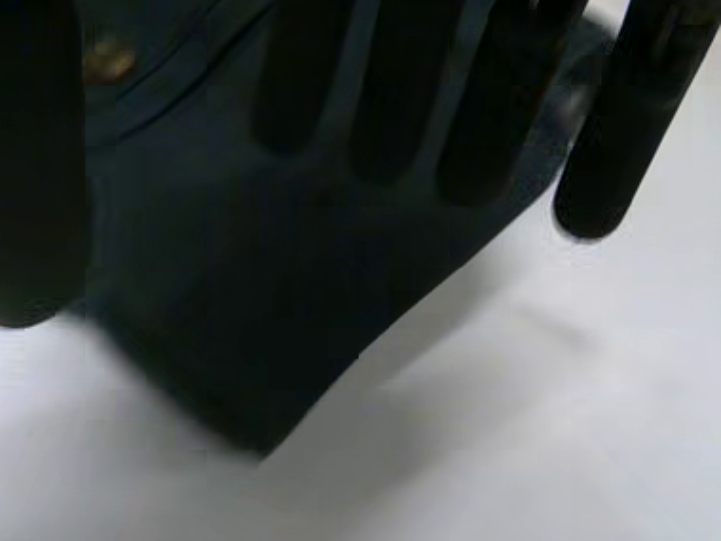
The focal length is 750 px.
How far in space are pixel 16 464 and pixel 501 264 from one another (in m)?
0.193

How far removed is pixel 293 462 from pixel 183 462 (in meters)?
0.030

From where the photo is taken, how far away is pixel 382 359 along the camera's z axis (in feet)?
0.777

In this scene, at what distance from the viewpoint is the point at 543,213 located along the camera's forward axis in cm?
33.4

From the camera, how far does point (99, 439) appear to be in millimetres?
180

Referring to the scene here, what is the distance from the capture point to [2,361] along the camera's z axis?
0.181 meters

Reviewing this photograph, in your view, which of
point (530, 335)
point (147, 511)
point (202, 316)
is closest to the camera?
point (147, 511)

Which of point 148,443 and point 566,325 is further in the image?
point 566,325

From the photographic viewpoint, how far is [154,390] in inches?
7.66

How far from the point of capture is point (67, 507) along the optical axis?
166mm

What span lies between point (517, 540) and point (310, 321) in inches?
3.49

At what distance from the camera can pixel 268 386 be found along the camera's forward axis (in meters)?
0.212

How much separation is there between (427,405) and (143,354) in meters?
0.089

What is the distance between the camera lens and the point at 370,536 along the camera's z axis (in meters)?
0.195

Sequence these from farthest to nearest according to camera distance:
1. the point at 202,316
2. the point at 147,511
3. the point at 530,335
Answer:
1. the point at 530,335
2. the point at 202,316
3. the point at 147,511

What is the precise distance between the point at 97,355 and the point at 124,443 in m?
0.026

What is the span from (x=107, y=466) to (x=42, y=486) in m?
0.015

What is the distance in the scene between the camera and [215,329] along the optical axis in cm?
21.6

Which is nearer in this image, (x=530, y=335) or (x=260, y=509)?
(x=260, y=509)

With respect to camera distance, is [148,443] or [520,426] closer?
[148,443]

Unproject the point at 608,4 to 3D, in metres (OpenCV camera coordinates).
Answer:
(0.182, -0.196, 0.565)

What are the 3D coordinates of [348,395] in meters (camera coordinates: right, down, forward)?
(-0.004, 0.037, 0.222)

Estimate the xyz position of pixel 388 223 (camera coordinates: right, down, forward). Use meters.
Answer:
(0.010, -0.017, 0.275)
